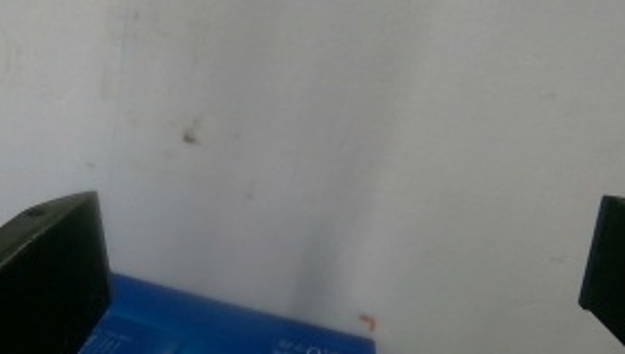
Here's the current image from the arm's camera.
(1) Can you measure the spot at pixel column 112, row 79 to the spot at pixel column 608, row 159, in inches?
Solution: 9.8 inches
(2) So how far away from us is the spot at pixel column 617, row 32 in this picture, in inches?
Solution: 8.8 inches
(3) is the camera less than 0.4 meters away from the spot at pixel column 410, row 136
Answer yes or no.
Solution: Yes
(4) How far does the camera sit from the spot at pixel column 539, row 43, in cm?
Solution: 22.7 centimeters
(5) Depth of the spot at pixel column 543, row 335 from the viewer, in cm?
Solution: 25.6 centimeters
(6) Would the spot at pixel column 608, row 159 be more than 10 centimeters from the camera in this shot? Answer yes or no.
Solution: Yes
